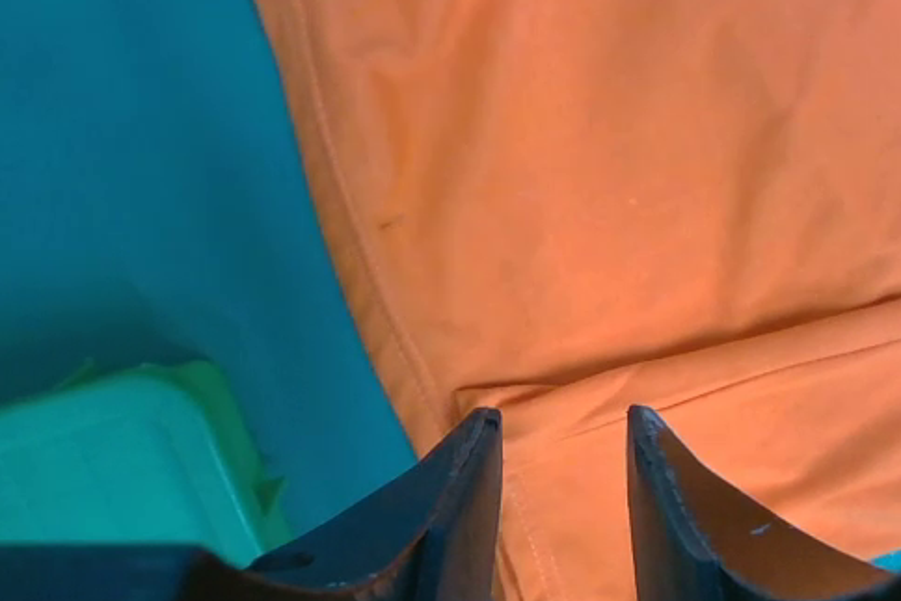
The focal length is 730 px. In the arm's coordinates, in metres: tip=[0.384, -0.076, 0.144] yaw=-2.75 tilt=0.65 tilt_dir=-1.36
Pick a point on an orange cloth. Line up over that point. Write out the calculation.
Orange cloth: at (767, 164)
Going straight down, the gripper lands at: (520, 308)
Offset right in the image ≈ 0.090 m
Offset up in the image ≈ 0.050 m
Image right, in the arm's axes = (cos(yaw), sin(yaw)) = (cos(-2.75), sin(-2.75)) = (-0.924, -0.382)
Image up, in the arm's axes = (-sin(yaw), cos(yaw)) = (0.382, -0.924)
Move = offset right × image right + offset up × image up = 0.090 × (-0.924, -0.382) + 0.050 × (0.382, -0.924) = (-0.064, -0.081) m
Target = tip + move = (0.384, -0.076) + (-0.064, -0.081) = (0.320, -0.157) m
Length of the move = √((-0.064)² + (-0.081)²) = 0.103 m
Lined up before the move (within 0.02 m)? 0.103 ≥ 0.02, so no
